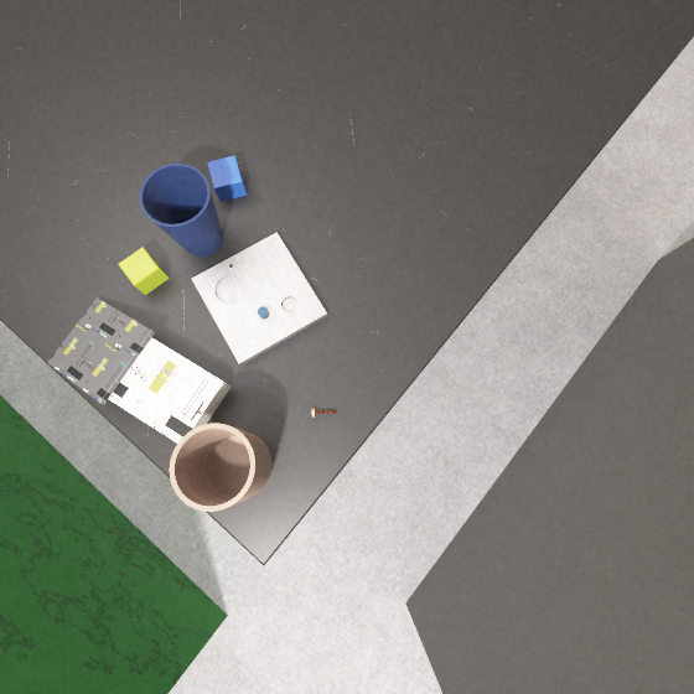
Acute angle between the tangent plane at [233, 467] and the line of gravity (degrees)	90
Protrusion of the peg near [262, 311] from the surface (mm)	10
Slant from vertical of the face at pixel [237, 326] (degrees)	90
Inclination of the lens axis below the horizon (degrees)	77
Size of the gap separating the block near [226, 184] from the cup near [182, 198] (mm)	24
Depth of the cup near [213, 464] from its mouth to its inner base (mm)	105
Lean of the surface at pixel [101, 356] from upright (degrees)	70
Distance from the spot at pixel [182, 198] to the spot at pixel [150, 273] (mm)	97
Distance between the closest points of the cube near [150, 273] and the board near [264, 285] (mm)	30
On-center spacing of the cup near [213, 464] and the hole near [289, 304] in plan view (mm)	198
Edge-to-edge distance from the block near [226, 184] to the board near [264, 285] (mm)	71
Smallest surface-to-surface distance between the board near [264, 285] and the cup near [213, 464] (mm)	78
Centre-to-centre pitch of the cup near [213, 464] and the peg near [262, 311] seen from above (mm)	179
